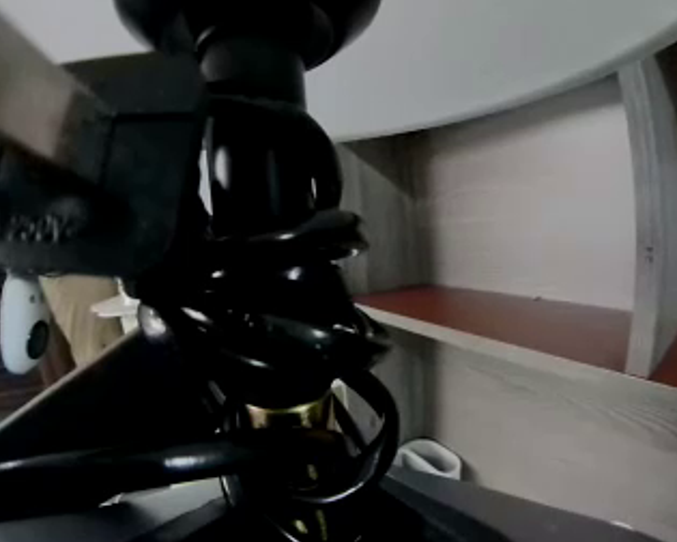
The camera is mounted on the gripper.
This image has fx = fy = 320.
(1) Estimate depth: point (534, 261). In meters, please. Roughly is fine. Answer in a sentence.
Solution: The z-distance from the camera to point (534, 261) is 0.30 meters.
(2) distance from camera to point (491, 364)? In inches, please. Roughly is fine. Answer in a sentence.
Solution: From the lens, point (491, 364) is about 14 inches away.
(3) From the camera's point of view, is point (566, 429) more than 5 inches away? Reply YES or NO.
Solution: YES
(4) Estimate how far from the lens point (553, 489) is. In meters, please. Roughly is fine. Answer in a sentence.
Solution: Point (553, 489) has a depth from the camera of 0.28 meters.
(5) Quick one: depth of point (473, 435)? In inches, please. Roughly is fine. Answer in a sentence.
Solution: Looking through the camera, point (473, 435) is about 15 inches away.
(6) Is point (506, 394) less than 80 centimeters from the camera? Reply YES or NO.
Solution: YES
